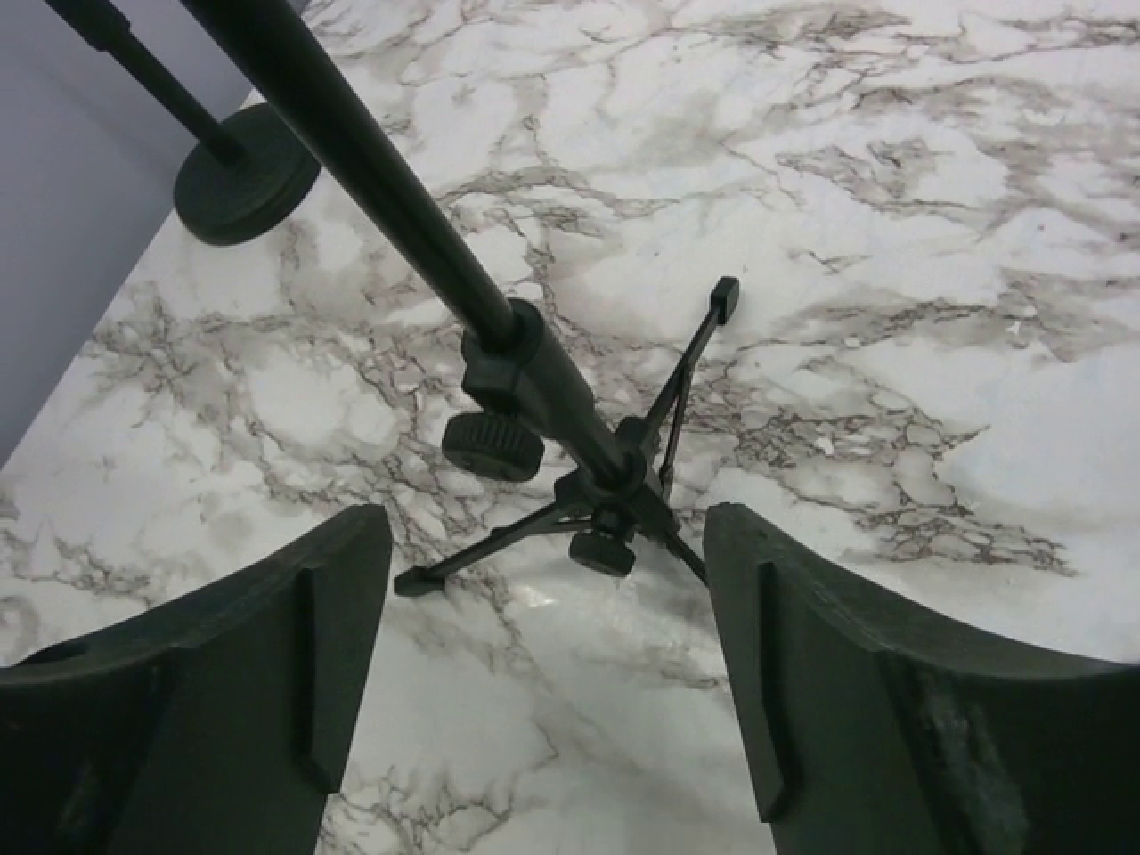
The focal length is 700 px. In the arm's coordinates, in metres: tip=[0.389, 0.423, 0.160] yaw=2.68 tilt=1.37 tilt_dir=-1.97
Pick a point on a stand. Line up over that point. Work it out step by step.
Stand: at (246, 173)
Where the gripper would land: (673, 642)
Error right in the picture ≈ -0.245 m
Error up in the picture ≈ 0.302 m
Picture right, in the arm's axes = (cos(yaw), sin(yaw)) = (cos(2.68), sin(2.68)) = (-0.895, 0.445)
Picture up, in the arm's axes = (-sin(yaw), cos(yaw)) = (-0.445, -0.895)
Move = error right × picture right + error up × picture up = -0.245 × (-0.895, 0.445) + 0.302 × (-0.445, -0.895) = (0.085, -0.379) m
Target = tip + move = (0.389, 0.423) + (0.085, -0.379) = (0.474, 0.044) m
Distance to move = √(0.085² + (-0.379)²) = 0.388 m
Already lined up (within 0.02 m)? 0.388 ≥ 0.02, so no
